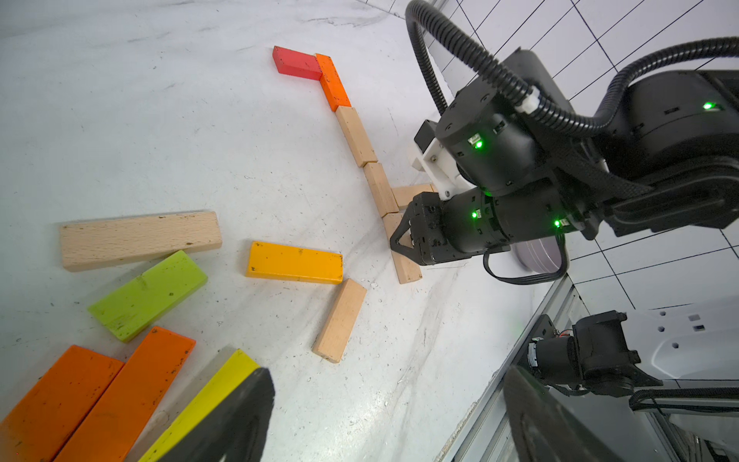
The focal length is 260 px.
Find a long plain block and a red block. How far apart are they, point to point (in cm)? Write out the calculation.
Long plain block: at (106, 243), depth ≈ 18.2 cm
Red block: at (298, 64), depth ≈ 35.7 cm
Gap in the image plane ≈ 23.6 cm
Depth gap = 35.7 - 18.2 = 17.5 cm
Total distance = sqrt(gap in the image plane^2 + depth gap^2) = sqrt(23.6^2 + 17.5^2) = 29.4 cm
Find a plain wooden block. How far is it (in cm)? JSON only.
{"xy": [332, 340], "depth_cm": 24.5}
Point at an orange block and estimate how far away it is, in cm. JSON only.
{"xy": [104, 438], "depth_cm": 15.0}
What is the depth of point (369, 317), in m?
0.29
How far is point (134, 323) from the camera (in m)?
0.17
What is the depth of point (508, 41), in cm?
59.6
